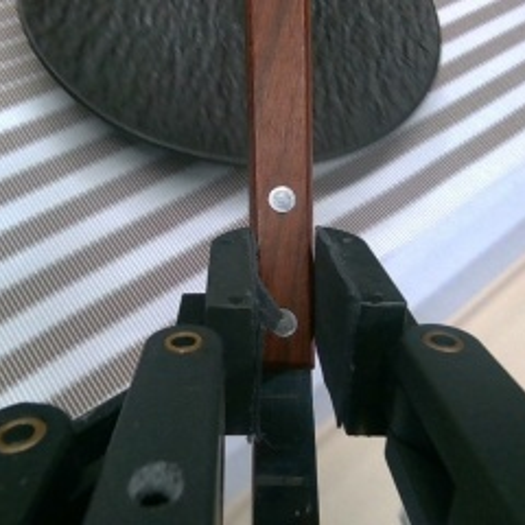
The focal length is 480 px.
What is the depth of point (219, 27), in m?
0.242
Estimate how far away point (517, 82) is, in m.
0.272
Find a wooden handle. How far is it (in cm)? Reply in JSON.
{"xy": [278, 68], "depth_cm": 9.9}
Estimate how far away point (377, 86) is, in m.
0.230
